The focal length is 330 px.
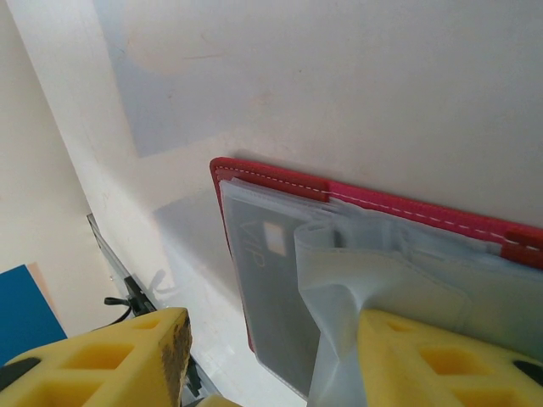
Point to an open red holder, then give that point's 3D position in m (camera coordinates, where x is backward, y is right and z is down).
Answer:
[280, 182], at (-0.108, 0.003, -0.007)

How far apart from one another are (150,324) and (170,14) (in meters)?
0.113

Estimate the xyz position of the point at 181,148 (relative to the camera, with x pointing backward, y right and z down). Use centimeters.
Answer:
(-16.8, -4.4, -2.8)

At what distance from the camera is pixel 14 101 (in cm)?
50.2

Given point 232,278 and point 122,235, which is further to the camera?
point 122,235

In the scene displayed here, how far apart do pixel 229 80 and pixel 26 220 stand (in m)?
0.615

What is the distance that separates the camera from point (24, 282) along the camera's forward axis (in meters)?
0.601

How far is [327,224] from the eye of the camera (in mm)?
86

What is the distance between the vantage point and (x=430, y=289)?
7.4 cm

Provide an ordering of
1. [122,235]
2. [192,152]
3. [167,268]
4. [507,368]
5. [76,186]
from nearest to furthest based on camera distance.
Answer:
[507,368] → [192,152] → [167,268] → [122,235] → [76,186]

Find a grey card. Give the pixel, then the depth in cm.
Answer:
(270, 271), 11.6 cm

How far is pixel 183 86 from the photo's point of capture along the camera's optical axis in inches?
5.54

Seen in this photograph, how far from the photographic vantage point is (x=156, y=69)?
155 millimetres

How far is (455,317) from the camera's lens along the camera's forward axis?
0.239ft

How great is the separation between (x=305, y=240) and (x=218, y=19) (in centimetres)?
7.6

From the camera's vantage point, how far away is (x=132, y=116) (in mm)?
209

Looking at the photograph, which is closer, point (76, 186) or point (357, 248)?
point (357, 248)

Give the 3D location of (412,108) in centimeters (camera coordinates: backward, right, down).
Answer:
(-6.9, 3.0, -2.0)

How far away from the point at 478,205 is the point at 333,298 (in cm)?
4.1
